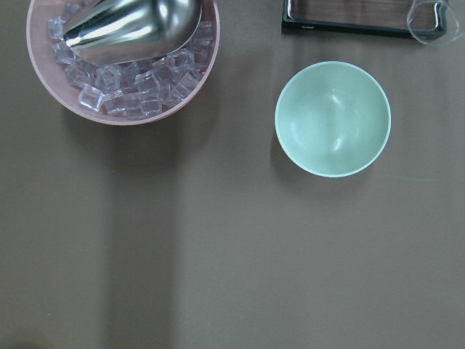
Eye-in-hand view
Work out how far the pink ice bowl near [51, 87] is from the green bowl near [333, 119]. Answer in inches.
13 inches.
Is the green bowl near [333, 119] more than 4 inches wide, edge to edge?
Yes.
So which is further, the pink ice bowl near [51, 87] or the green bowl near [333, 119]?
The green bowl.
